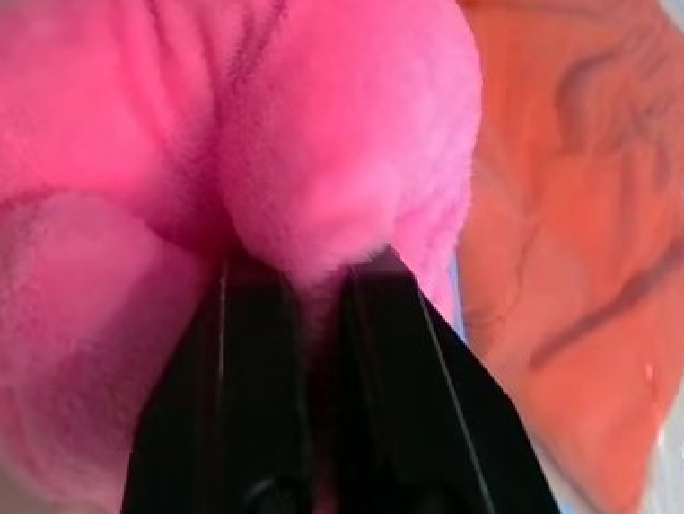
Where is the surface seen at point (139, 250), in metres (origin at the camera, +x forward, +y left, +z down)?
(0.085, 0.025, -0.001)

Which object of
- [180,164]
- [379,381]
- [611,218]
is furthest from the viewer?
[611,218]

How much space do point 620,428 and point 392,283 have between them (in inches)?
7.16

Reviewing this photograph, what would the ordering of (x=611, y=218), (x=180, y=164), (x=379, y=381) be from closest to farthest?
1. (x=379, y=381)
2. (x=180, y=164)
3. (x=611, y=218)

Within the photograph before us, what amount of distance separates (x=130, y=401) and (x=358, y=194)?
3.4cm

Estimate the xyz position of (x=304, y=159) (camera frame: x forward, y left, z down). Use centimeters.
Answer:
(8.0, 0.4, -1.1)

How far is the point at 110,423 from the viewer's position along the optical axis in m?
0.077

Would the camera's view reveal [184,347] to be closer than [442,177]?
Yes

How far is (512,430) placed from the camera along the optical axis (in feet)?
0.224

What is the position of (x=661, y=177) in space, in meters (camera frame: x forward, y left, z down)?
(0.259, -0.111, -0.028)

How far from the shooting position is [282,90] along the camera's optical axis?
83 mm

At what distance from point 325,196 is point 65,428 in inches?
1.52

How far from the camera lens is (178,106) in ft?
0.291

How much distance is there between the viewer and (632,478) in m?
0.235

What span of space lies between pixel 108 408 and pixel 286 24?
0.050m

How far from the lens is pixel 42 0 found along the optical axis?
0.089m

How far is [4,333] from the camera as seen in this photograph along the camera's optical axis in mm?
76

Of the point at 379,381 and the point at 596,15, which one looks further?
the point at 596,15

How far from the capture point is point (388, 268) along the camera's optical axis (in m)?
0.078

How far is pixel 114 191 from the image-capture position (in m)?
0.089

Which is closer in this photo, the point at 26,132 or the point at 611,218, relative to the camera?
the point at 26,132

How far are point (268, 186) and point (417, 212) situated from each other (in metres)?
0.022
